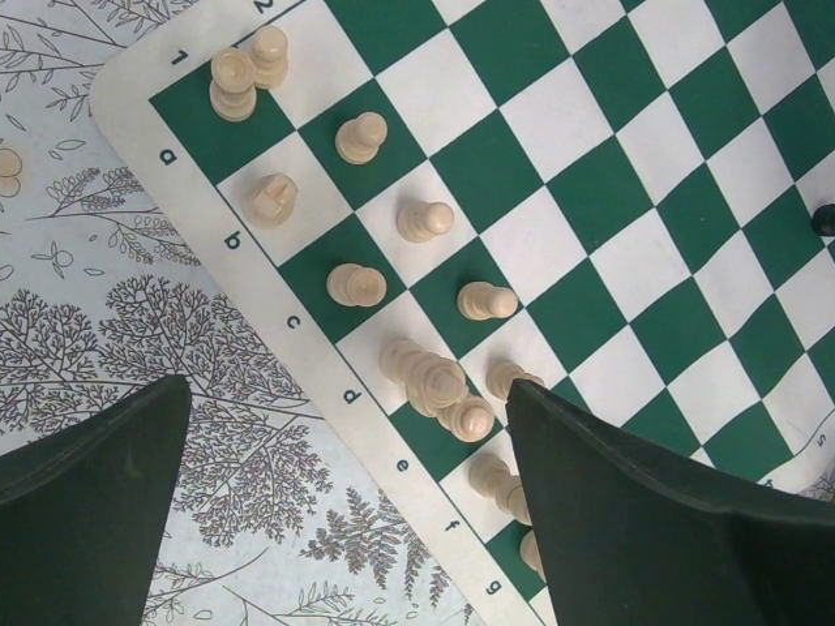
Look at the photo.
Distance from the end of the fingers to the small black chess pawn at (834,218), please. [m] Reply in plain English. -> Straight-line range from the fingertips to the small black chess pawn at (834,218): 0.266 m.
How far do the fingertips need to slide left or right to match up with the green-and-white checked chessboard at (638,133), in m? Answer in a sentence. -> The off-center distance of the green-and-white checked chessboard from the gripper centerline is 0.123 m to the right.
